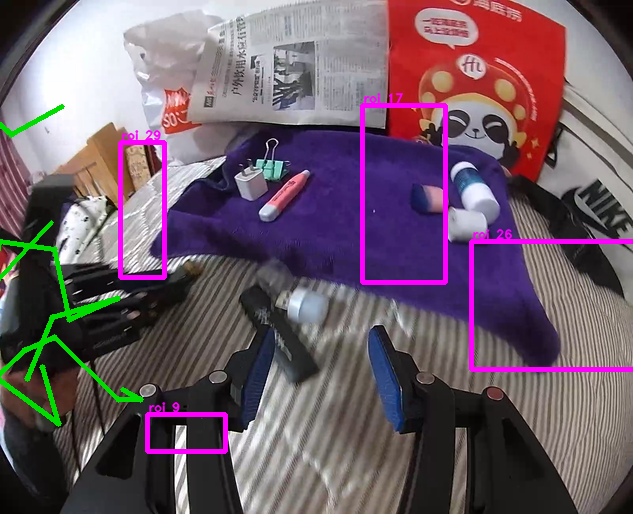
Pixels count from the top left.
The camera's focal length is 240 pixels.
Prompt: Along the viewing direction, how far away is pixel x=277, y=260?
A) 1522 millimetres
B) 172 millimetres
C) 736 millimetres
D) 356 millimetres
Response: B

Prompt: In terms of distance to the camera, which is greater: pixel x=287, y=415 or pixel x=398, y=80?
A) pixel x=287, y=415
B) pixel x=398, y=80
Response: B

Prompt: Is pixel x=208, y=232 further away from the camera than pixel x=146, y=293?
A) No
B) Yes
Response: B

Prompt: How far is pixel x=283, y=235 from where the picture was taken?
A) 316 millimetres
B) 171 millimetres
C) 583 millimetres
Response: B

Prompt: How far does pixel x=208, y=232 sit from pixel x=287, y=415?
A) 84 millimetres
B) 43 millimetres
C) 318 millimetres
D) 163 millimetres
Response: D

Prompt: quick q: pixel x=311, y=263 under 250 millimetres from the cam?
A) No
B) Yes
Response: B

